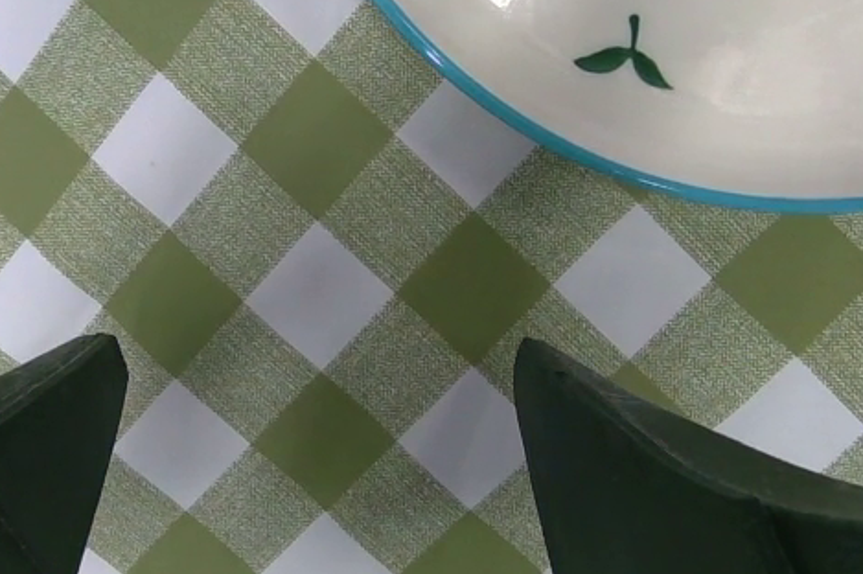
fingertips to the plate at column 679, row 0 ... 10 cm
